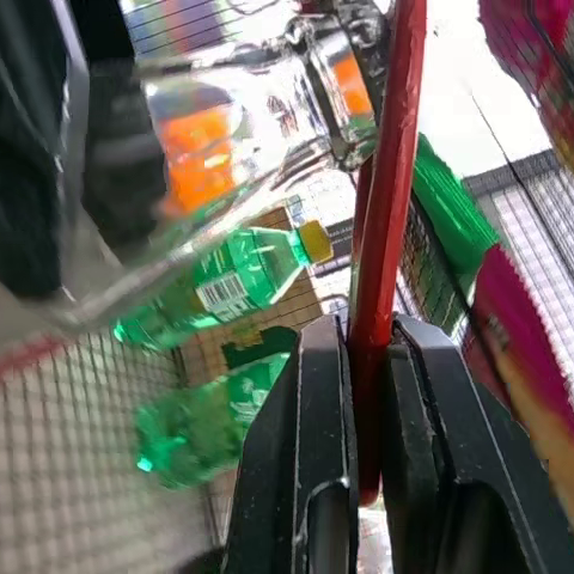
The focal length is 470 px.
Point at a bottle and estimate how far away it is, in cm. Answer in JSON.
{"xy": [243, 278], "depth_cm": 31.9}
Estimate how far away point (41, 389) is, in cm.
20.9
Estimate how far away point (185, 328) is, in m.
0.332
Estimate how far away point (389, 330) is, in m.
0.080
